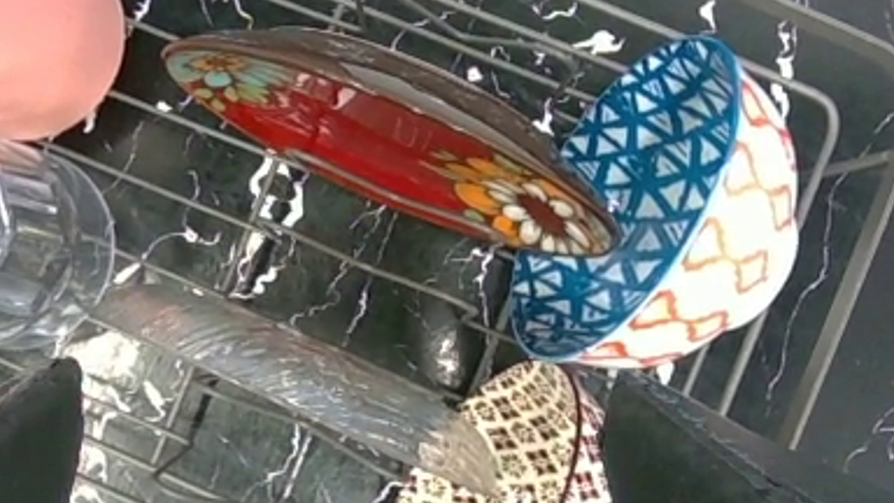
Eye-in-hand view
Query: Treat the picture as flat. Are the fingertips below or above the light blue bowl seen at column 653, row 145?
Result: Below.
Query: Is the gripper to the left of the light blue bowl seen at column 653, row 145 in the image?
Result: Yep.
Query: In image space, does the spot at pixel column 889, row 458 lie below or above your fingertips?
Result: Below.
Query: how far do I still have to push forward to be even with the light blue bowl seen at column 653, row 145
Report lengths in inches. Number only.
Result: 5.4
